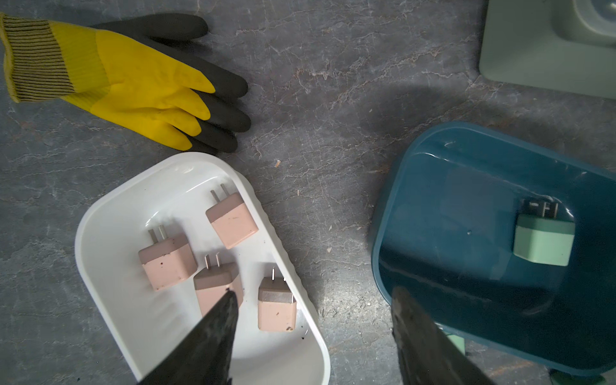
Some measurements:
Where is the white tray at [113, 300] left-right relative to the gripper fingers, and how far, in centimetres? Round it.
18 centimeters left
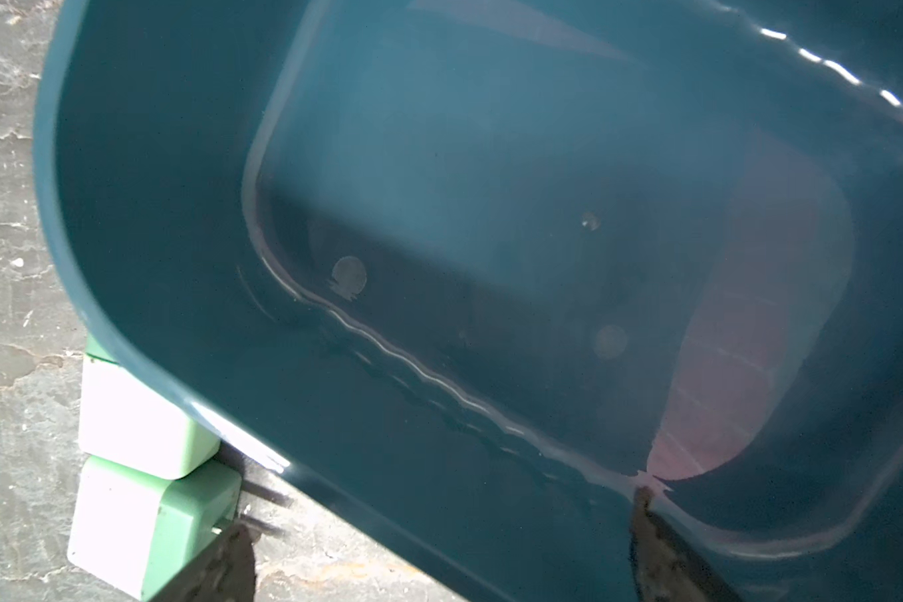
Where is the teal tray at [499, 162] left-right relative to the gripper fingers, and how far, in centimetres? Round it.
2 centimeters right
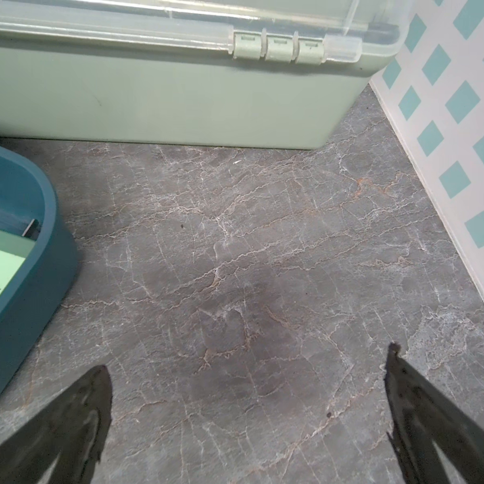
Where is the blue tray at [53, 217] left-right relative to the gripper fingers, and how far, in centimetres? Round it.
11 centimeters left
